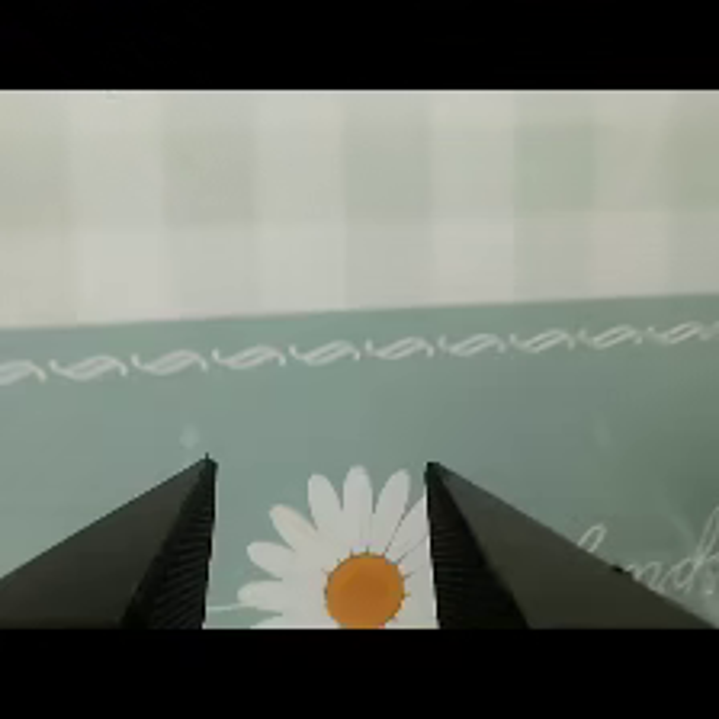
- Tell me the distance from the viewpoint to pixel (364, 319).
- 35.1 cm.
- Pixel (698, 367) and pixel (43, 322): which one is nearer to the camera?
- Pixel (43, 322).
- What is the depth value of pixel (152, 300)?
- 33.5 cm.
